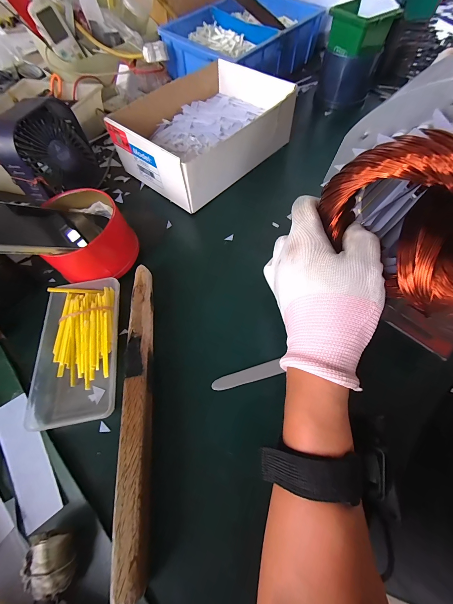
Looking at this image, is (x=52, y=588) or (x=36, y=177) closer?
(x=52, y=588)

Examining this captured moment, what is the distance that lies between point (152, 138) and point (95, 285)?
0.901ft

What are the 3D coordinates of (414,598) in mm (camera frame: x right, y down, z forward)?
(221, 348, 297)

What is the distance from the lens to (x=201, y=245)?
34.9 centimetres

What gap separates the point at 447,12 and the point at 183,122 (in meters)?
0.948

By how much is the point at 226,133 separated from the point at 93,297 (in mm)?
321

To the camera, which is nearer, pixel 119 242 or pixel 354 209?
pixel 354 209

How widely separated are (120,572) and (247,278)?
293 mm

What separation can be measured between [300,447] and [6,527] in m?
0.244

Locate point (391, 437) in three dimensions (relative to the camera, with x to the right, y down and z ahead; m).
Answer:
(0.228, 0.186, 0.348)

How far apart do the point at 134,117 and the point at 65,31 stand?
30.1 centimetres

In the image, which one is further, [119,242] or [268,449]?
[119,242]

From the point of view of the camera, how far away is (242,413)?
0.832 ft

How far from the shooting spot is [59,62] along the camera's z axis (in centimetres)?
48.7

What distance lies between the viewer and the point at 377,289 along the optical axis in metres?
0.171

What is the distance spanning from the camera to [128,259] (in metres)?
0.318

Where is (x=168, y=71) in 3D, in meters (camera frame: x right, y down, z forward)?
(-0.125, -0.496, 0.546)

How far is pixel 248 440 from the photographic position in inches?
9.34

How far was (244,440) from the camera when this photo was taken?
0.782ft

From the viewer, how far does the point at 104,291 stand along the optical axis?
0.292m

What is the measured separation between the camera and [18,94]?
473 mm

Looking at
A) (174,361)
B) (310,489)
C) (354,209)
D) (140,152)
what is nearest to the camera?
(310,489)

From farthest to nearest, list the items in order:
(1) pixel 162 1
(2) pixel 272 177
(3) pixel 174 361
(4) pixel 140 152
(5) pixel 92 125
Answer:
(1) pixel 162 1 > (5) pixel 92 125 > (2) pixel 272 177 > (4) pixel 140 152 > (3) pixel 174 361
